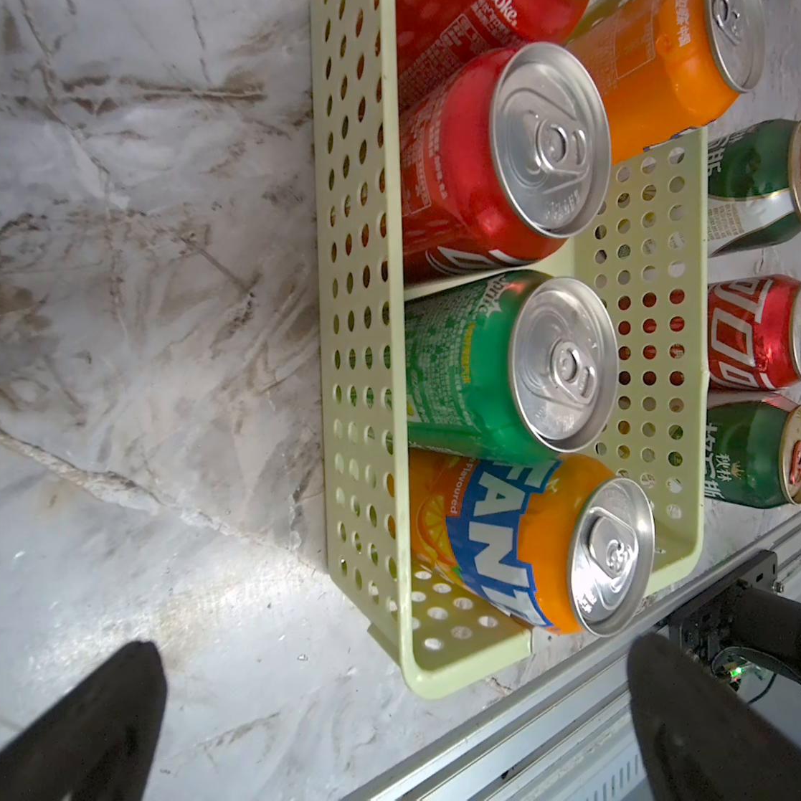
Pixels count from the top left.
<question>Checking alignment with the orange can @ (672,43): does the arm go left or right?</question>
<answer>The orange can @ (672,43) is positioned to the gripper's right.</answer>
<question>How far are the pincers' tips from the red cola can @ (505,139)?</question>
<answer>Measured from the fingertips, the red cola can @ (505,139) is 133 mm away.</answer>
<question>State whether the green-and-white can @ (768,166) appears left or right of the gripper.</question>
<answer>Compared with the jaws, the green-and-white can @ (768,166) is off to the right.</answer>
